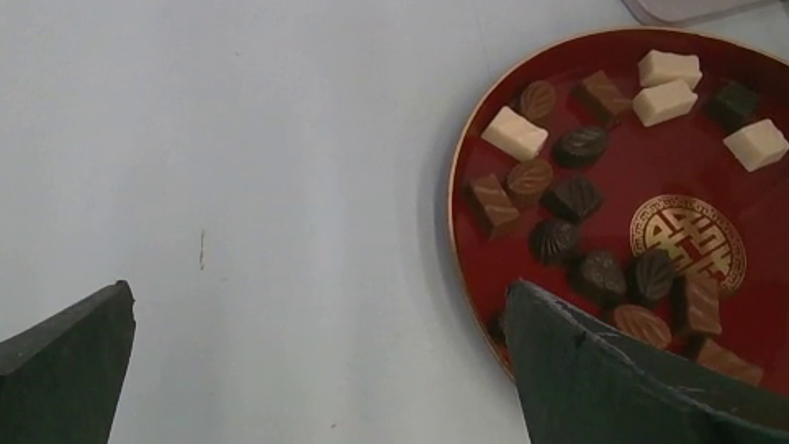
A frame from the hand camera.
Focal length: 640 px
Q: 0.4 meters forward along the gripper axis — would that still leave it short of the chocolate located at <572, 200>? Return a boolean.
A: False
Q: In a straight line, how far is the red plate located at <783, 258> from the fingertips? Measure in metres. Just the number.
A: 0.362
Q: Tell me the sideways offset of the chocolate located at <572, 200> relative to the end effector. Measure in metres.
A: right by 0.148
